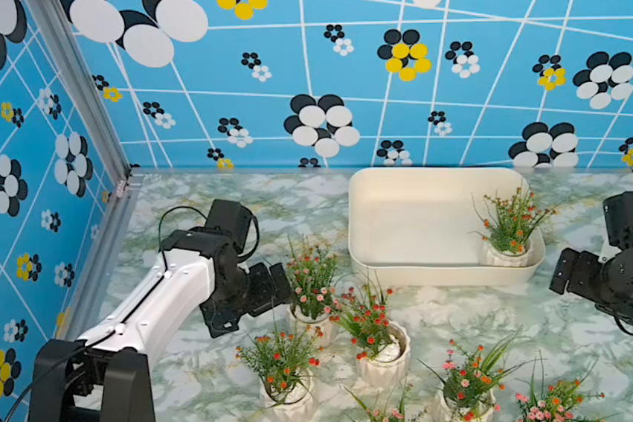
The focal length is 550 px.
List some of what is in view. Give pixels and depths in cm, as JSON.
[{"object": "orange potted gypsophila", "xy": [512, 220], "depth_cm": 99.7}, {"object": "pink potted gypsophila", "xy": [466, 402], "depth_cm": 78.5}, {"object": "white plastic storage box", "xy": [412, 228], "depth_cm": 111.8}]
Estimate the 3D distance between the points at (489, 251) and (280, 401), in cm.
45.8
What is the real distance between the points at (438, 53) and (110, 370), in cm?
82.6
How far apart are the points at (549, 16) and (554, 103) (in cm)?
19.8
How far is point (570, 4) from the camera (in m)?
0.969
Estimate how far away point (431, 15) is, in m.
0.982
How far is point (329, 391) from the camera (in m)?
0.919
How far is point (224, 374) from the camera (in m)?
0.932
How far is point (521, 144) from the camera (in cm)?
122.4
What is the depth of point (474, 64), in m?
1.064
